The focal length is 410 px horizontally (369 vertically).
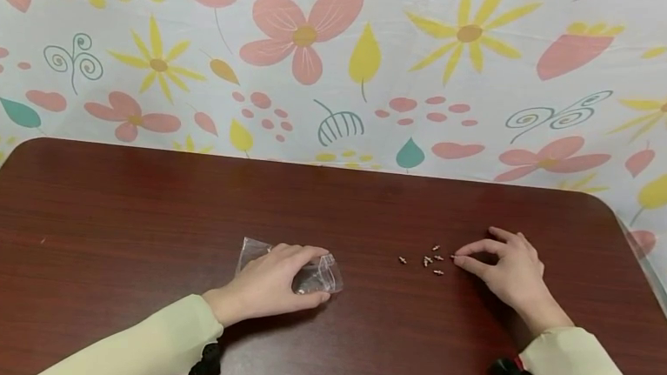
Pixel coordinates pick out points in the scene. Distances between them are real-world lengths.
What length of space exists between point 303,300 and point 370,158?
298 mm

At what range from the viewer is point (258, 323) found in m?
0.51

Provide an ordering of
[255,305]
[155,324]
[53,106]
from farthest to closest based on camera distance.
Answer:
[53,106] > [255,305] > [155,324]

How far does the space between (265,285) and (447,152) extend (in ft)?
1.17

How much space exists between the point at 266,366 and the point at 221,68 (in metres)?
0.41

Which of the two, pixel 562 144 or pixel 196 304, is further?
pixel 562 144

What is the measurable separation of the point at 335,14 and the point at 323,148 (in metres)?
0.26

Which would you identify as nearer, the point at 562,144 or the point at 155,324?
the point at 155,324

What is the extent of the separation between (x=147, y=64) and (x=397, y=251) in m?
0.45

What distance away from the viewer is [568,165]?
27.72 inches

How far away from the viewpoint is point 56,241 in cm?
54.1

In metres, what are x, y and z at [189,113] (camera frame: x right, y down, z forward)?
(-0.217, -0.125, 0.595)

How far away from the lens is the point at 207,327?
41.2 centimetres

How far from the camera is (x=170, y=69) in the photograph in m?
0.51

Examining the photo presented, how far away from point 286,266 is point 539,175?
0.46m

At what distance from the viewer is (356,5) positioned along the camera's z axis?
1.491ft

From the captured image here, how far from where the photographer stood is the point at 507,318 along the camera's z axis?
1.976 ft

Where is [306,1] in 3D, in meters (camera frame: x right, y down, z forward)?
(-0.030, -0.217, 0.436)

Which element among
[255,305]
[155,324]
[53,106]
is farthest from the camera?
[53,106]

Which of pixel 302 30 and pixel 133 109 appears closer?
pixel 302 30

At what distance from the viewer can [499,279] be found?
0.57m

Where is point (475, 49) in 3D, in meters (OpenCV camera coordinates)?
(0.149, -0.167, 0.488)

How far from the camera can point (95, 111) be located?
59.4 centimetres
